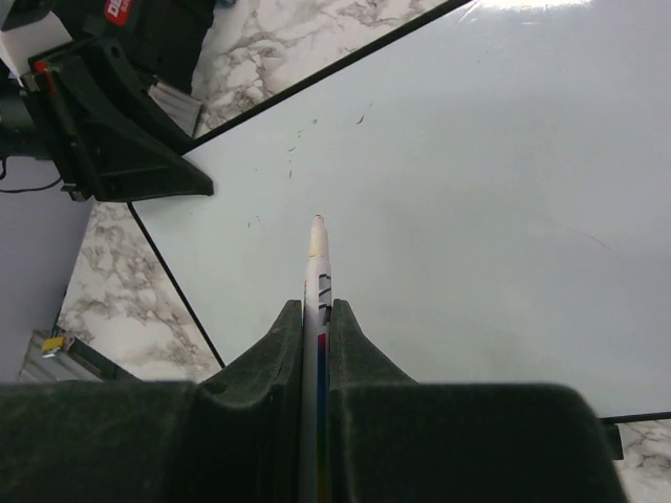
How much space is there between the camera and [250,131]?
0.297 metres

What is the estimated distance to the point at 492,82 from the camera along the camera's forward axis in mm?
235

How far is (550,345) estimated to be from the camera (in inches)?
11.02

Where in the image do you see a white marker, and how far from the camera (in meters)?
(319, 272), 0.152 meters

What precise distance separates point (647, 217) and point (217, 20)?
25.13 inches

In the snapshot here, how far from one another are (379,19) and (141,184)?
13.57 inches

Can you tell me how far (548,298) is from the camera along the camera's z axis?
10.56 inches

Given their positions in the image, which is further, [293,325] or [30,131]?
[30,131]

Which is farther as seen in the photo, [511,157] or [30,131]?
[30,131]

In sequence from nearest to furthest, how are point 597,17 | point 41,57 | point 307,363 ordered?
point 307,363 < point 597,17 < point 41,57

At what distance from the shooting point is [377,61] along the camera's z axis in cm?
25.3

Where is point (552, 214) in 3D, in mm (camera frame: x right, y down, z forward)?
(130, -24, 249)

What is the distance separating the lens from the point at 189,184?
314mm

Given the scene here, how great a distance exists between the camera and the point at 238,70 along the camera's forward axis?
0.587m

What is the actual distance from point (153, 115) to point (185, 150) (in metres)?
0.033

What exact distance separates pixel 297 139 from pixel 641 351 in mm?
269

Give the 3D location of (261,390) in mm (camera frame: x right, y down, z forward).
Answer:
(-14, 24, 73)

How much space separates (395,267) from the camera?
29.8 centimetres
